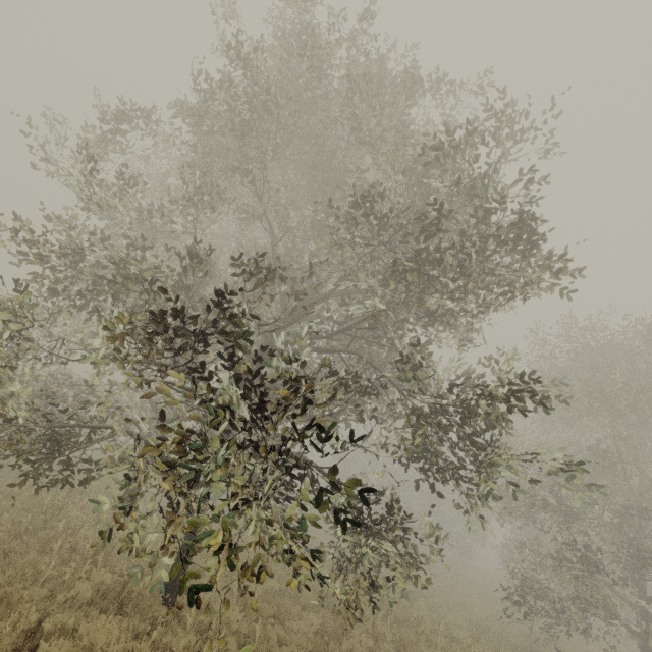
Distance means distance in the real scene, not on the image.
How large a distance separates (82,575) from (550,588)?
53.2 ft

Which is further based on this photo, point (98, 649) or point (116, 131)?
point (116, 131)

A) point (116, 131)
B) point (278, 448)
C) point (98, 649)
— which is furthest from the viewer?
point (116, 131)

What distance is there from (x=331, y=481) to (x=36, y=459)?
7314 millimetres

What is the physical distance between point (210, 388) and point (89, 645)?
4.25m

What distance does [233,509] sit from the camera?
3088 millimetres

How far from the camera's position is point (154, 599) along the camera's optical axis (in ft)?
20.1

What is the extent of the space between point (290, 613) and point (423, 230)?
965cm

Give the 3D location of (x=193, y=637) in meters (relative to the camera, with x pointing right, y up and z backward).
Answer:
(-2.30, -5.37, -5.63)

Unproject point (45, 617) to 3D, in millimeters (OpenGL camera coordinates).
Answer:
(-4631, -4816, -5379)

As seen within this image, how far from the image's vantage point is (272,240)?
31.5 ft

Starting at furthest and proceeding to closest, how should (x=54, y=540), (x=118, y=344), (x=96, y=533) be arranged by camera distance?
1. (x=96, y=533)
2. (x=54, y=540)
3. (x=118, y=344)

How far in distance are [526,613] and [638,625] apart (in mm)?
3338

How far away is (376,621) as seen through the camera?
9.24 m

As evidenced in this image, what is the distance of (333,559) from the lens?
8336mm

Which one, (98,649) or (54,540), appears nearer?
(98,649)

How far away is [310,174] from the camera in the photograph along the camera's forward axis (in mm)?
10242

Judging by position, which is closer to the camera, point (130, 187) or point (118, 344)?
point (118, 344)

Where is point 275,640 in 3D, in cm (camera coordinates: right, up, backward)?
(-105, -656, -680)

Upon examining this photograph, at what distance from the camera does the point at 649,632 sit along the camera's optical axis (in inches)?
426

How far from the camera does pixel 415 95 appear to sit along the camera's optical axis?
8.04 metres

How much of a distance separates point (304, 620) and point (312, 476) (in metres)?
4.60

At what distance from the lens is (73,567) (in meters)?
6.07
